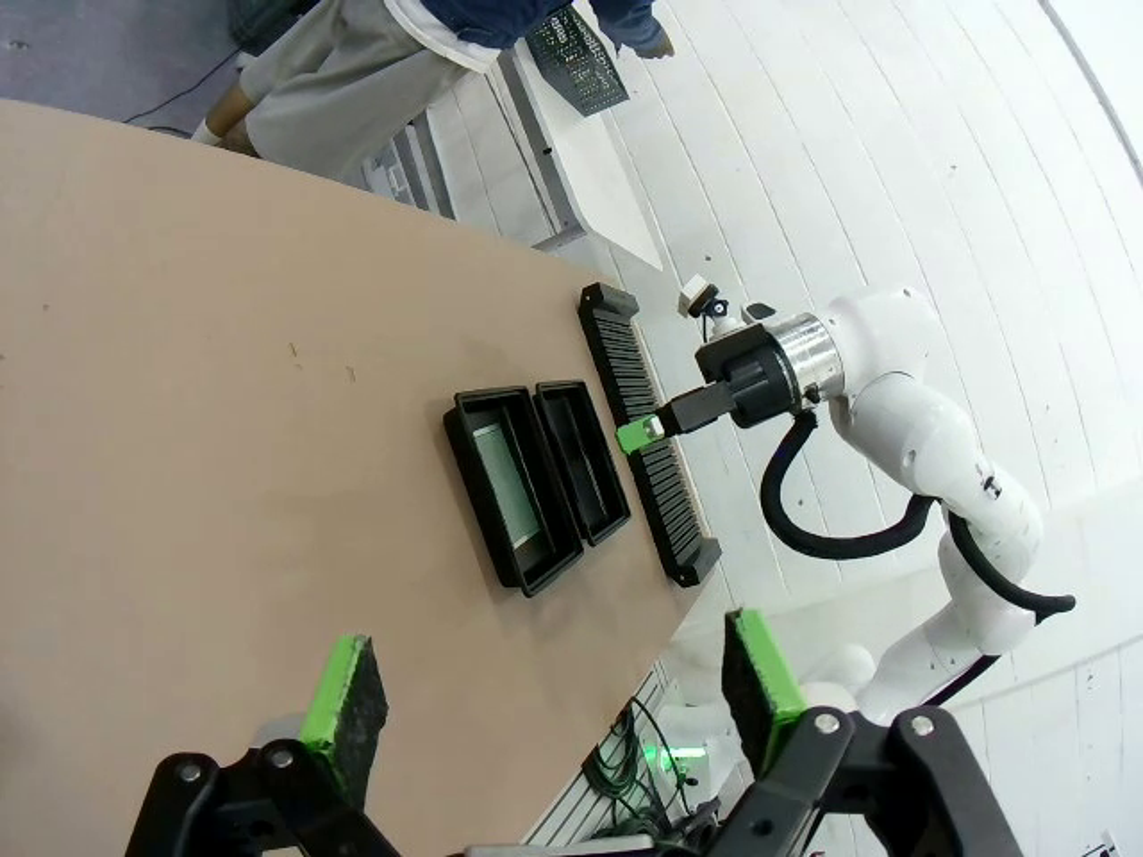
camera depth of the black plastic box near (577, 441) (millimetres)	800
